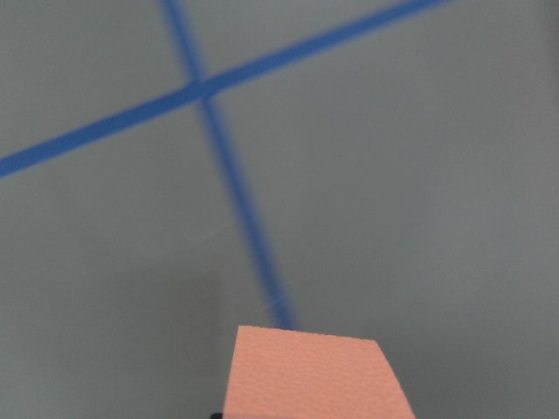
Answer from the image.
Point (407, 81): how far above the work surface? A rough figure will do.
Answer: 0 cm
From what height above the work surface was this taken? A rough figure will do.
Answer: 25 cm
